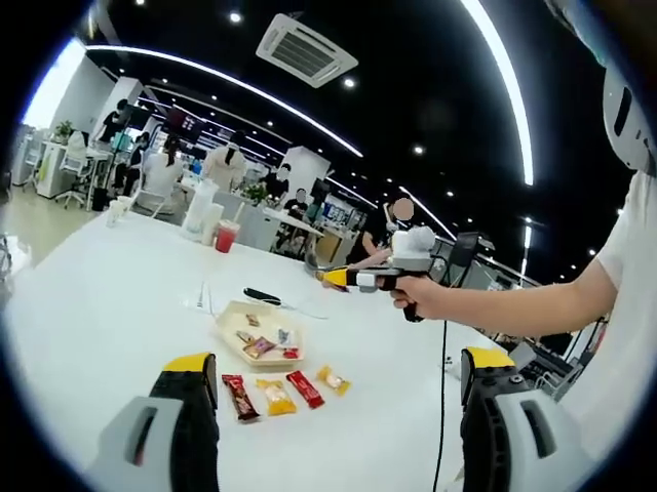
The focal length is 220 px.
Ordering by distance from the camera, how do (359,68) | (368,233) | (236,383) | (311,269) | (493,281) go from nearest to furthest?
(236,383)
(311,269)
(368,233)
(359,68)
(493,281)

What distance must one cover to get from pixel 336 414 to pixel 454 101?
3.000 m

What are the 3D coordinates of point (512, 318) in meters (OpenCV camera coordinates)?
(0.267, 0.099, 0.232)

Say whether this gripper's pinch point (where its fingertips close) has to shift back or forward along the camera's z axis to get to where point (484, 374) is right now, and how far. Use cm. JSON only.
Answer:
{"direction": "back", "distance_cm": 5.4}

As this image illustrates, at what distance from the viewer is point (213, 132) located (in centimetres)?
505.2

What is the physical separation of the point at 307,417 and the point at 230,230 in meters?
0.743

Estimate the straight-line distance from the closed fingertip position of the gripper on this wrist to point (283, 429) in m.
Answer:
0.261

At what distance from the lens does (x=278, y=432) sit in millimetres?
234

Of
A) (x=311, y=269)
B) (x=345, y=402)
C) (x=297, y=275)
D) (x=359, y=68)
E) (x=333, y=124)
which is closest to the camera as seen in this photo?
(x=345, y=402)

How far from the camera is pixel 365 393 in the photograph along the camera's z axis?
1.330 ft

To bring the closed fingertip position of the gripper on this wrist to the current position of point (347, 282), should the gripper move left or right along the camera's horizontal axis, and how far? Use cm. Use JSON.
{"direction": "right", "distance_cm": 2.4}

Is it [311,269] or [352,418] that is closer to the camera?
[352,418]

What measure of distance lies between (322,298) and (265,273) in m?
0.255

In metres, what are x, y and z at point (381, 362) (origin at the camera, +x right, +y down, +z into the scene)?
(0.134, 0.319, 0.562)

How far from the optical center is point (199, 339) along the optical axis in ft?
1.111

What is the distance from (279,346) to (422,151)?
401.3cm

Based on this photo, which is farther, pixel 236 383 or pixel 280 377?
pixel 280 377

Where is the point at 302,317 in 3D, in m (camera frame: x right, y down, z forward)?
(-0.101, 0.200, 0.643)

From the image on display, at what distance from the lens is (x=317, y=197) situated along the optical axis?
419.0 cm

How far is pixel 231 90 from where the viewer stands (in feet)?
11.365

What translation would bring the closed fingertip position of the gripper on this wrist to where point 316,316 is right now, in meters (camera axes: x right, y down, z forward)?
(-0.058, 0.158, 0.564)

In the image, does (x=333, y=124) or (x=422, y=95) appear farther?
(x=333, y=124)

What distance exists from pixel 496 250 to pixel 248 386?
7.150m

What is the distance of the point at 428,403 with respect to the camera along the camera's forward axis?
42.1cm

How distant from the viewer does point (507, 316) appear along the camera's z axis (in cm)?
23.9

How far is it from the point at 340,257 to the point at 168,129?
4244mm

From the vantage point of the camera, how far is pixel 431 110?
7.380 feet
